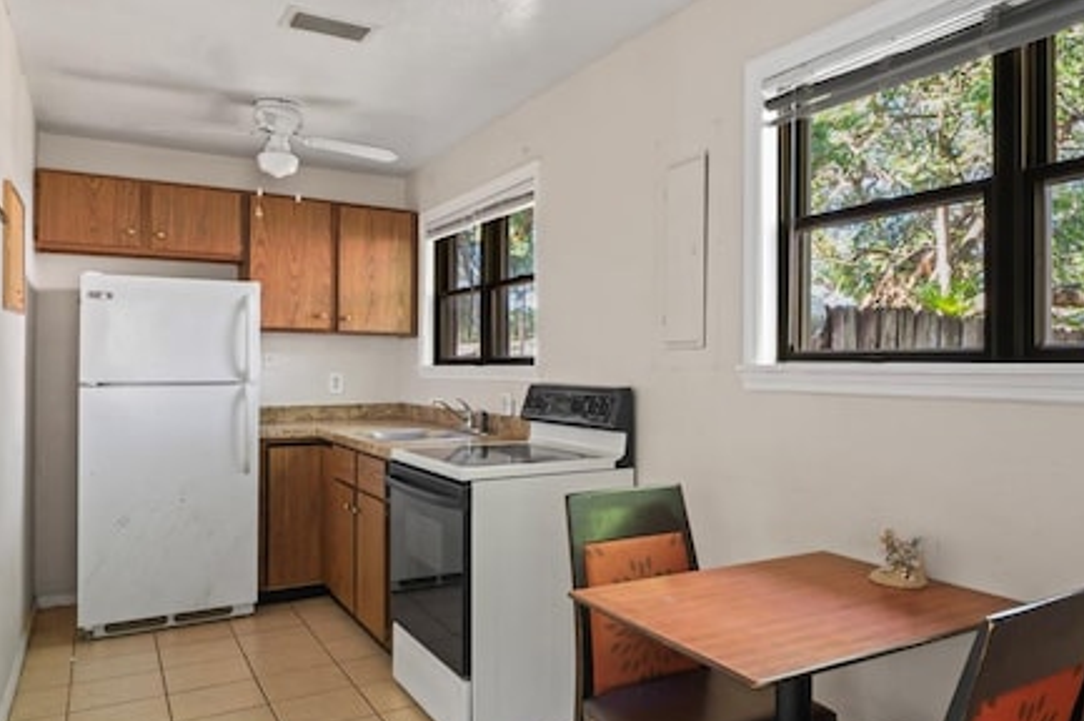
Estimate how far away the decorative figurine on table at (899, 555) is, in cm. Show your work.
Endpoints: (894, 529), (894, 588)
Real size ≈ 13.7 cm
Size in the image = 588 - 529 = 59 px
Focal length ≈ 820 px
Depth = focal length × real size / size in the image = 820 × 13.7 / 59 = 190.4 cm
